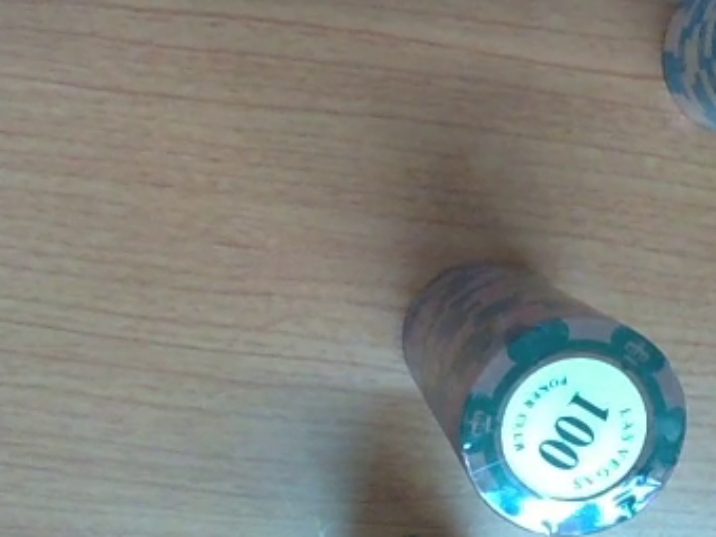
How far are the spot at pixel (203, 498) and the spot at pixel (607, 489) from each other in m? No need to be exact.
0.11 m

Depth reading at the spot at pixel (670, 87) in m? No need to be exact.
0.20 m

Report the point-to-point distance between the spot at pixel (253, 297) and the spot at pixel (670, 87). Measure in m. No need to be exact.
0.11 m

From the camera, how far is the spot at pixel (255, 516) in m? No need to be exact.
0.21 m

